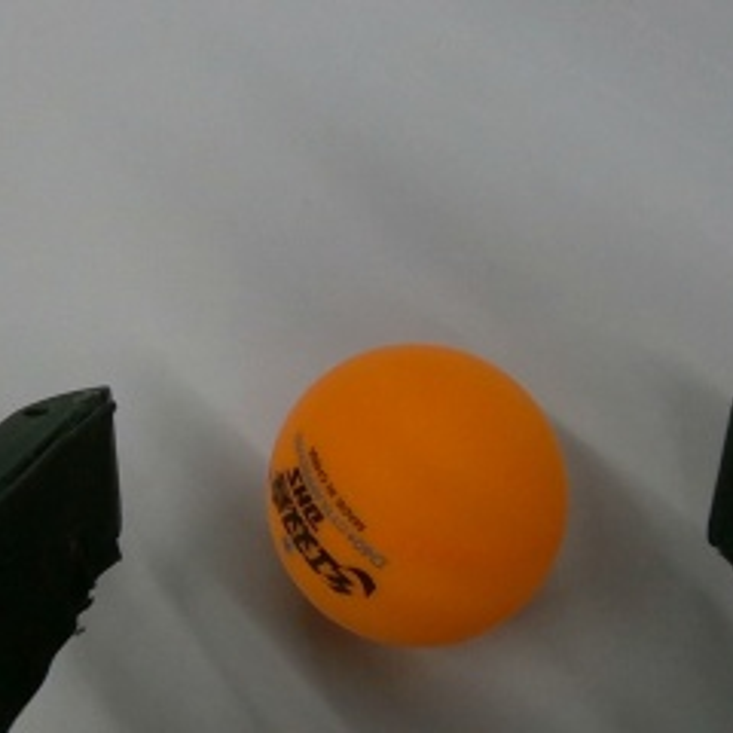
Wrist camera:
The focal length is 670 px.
**In this picture, how far from the camera is the orange ping-pong ball in millimeters?**
75 mm.

**From this photo, how wide is the orange ping-pong ball in millimeters?**
37 mm.

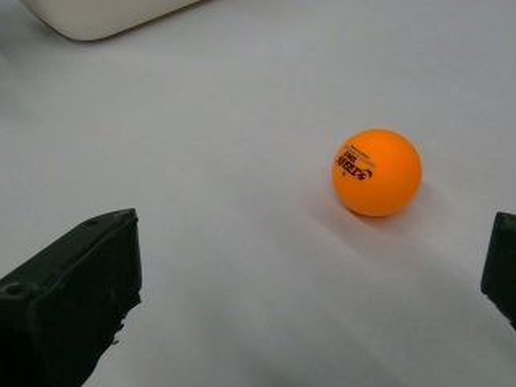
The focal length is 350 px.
**In this picture, how far from the camera is the ball in millimeters?**
144 mm.

**From this photo, how wide is the ball in millimeters?**
38 mm.

